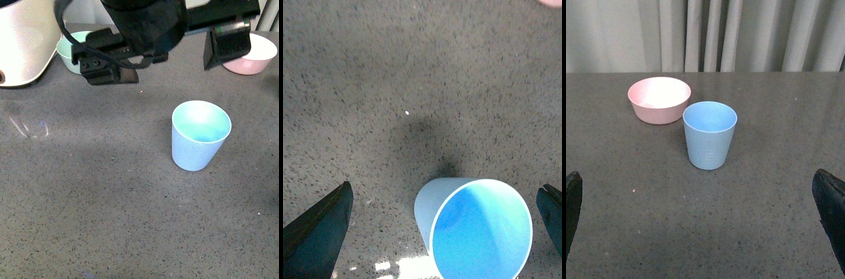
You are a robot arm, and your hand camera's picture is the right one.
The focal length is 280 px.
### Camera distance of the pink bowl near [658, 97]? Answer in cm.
~58.9 cm

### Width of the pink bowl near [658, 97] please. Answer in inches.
~4.6 in

